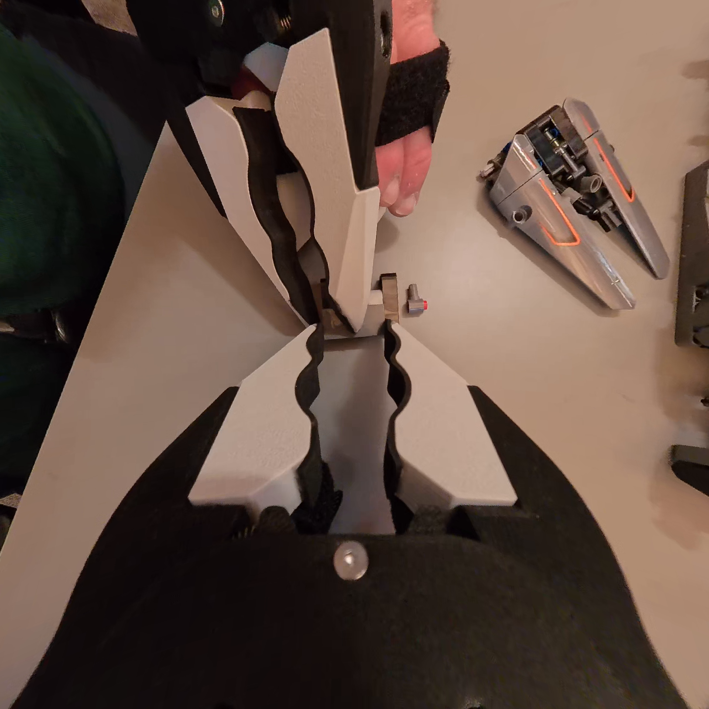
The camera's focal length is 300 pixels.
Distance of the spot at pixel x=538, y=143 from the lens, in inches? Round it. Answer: 6 inches
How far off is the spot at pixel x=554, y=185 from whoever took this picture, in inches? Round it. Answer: 6 inches
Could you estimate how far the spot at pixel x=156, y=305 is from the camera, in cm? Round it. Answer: 17 centimetres
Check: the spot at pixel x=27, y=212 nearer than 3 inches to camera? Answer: nope
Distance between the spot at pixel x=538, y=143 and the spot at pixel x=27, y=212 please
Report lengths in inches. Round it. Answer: 10 inches
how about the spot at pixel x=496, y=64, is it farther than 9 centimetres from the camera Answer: yep
